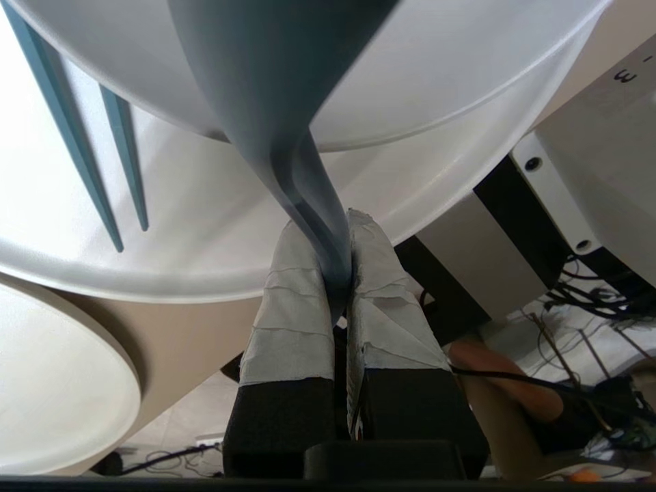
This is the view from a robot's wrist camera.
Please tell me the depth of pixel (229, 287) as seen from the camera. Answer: 19.3 cm
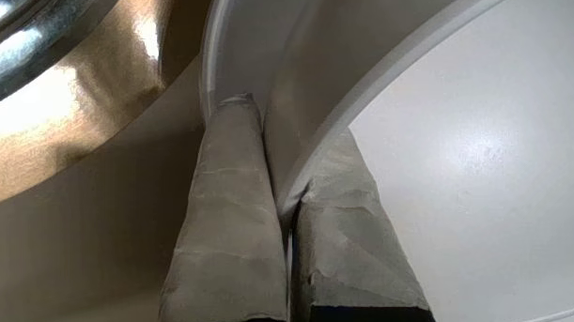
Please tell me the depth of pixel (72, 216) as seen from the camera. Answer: 18.0 cm
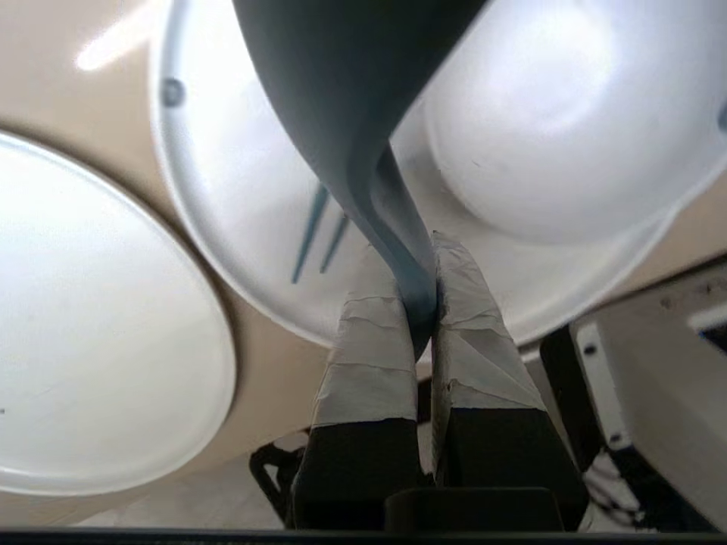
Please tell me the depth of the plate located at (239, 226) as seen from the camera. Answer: 23.2 cm
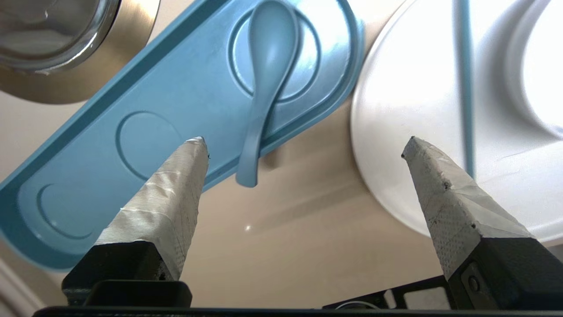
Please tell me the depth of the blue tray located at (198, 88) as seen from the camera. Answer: 25.4 cm
